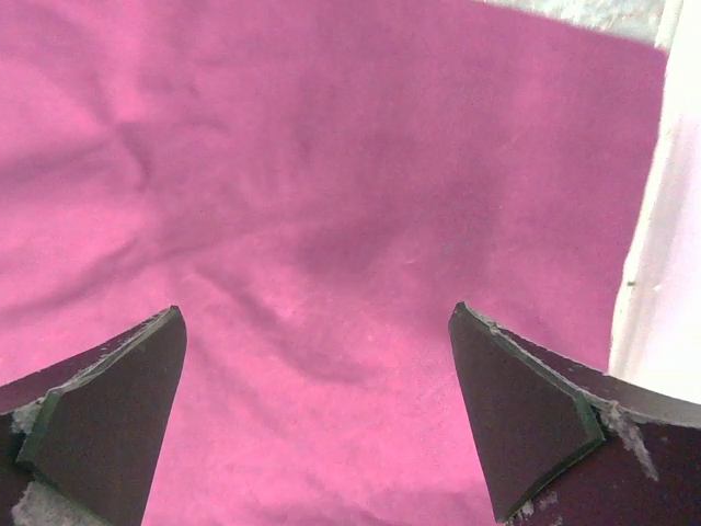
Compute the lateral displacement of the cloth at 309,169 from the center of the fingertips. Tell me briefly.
Close to 0.4cm left.
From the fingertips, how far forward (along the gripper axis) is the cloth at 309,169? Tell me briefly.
9.0cm from the fingertips.
